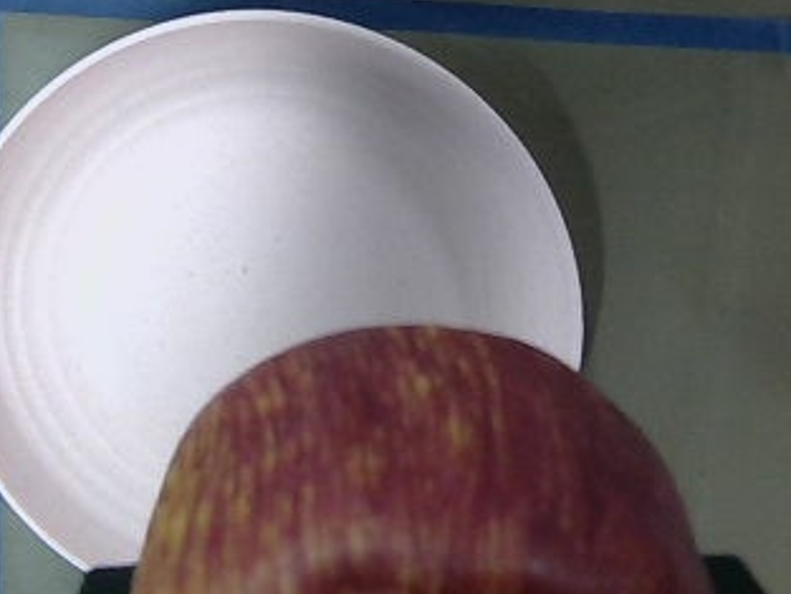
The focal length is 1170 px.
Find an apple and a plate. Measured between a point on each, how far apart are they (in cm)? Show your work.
Apple: pixel (420, 580), depth ≈ 11.5 cm
Plate: pixel (236, 188), depth ≈ 37.9 cm
Gap across the image ≈ 5.4 cm
Depth gap = 37.9 - 11.5 = 26.4 cm
Straight-line distance = √(gap across the image² + depth gap²) = √(5.4² + 26.4²) = 26.9 cm
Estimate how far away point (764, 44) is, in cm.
36.6
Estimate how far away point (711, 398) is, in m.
0.391
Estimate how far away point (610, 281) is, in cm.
38.4
